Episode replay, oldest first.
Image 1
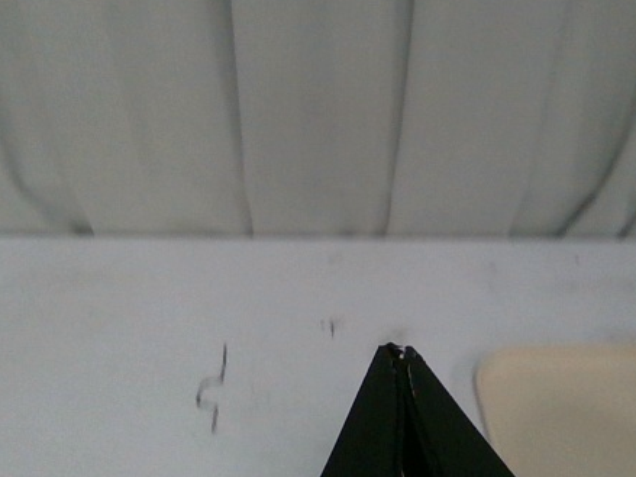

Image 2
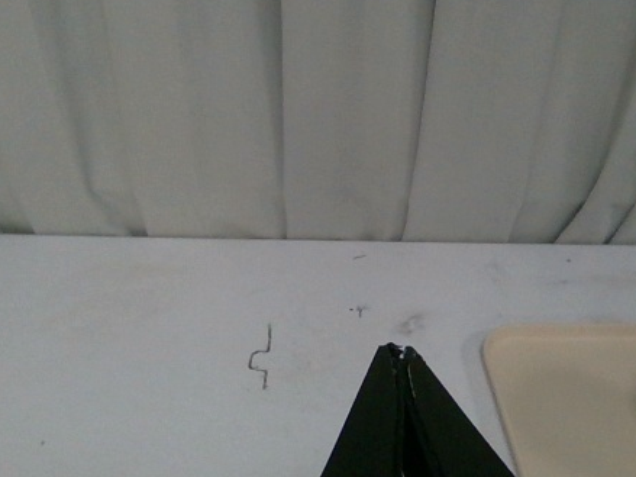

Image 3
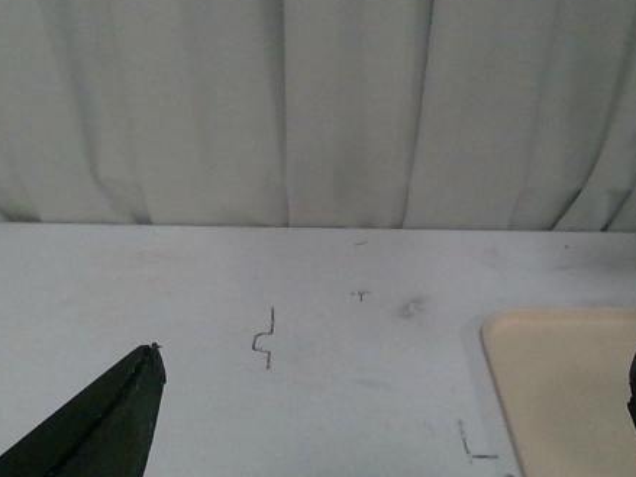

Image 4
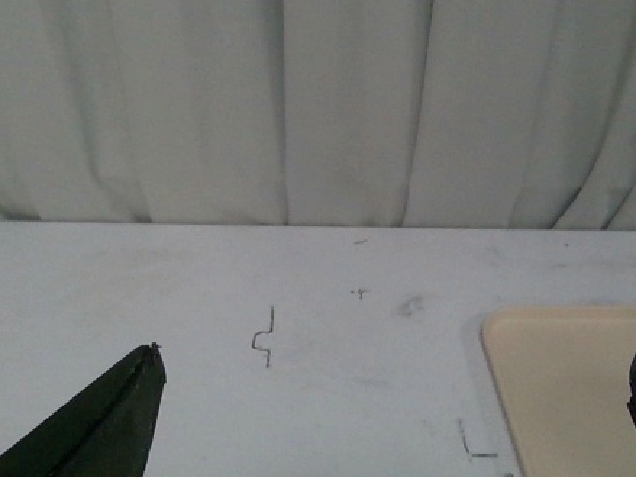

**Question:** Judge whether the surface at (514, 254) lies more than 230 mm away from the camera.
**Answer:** yes

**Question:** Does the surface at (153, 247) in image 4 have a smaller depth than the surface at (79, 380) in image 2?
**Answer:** no

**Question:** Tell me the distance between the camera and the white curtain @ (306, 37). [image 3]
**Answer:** 466 mm

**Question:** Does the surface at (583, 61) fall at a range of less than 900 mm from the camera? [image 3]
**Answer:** yes

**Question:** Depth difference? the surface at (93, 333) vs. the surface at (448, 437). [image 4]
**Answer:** 87 mm

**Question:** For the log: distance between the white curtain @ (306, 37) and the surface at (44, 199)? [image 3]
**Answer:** 320 mm

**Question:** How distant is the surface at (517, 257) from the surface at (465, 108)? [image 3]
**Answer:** 165 mm

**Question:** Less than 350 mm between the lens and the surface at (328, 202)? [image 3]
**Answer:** no

